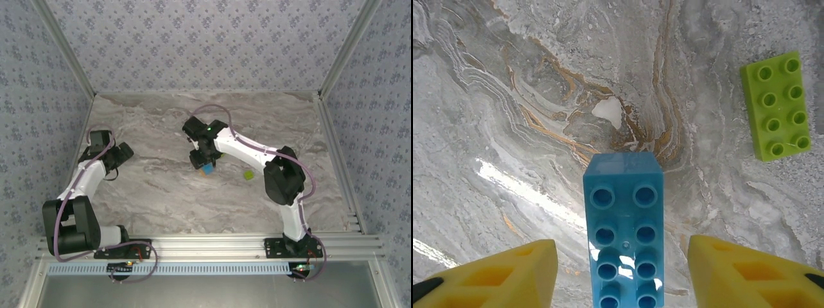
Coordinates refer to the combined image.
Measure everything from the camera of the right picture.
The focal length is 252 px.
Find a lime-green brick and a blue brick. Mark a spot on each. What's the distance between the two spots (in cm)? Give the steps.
Lime-green brick: pixel (777, 105), depth ≈ 15.5 cm
Blue brick: pixel (624, 225), depth ≈ 10.6 cm
Difference in the image plane ≈ 11.4 cm
Depth difference = 15.5 − 10.6 = 4.9 cm
Straight-line distance = √(difference in the image plane² + depth difference²) = √(11.4² + 4.9²) = 12.4 cm
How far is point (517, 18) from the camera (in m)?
0.156
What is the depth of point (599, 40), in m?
0.158
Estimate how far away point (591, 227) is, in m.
0.107
